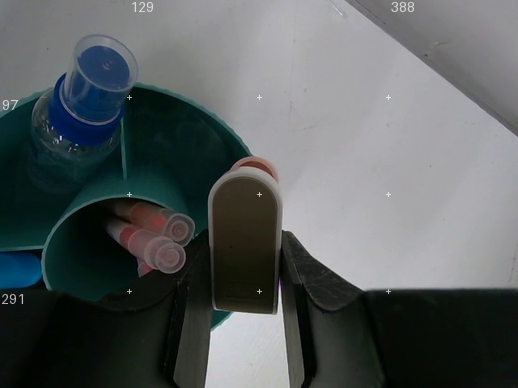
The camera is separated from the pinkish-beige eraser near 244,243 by 11.8 cm.
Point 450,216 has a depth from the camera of 34.8 cm.
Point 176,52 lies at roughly 22.3 cm from the camera.
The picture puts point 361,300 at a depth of 3.8 cm.
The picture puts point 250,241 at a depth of 11.8 cm.
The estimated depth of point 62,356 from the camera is 3.7 cm.
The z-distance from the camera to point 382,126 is 29.0 cm.
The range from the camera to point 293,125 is 26.5 cm.
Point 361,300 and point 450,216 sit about 36.9 cm from each other.
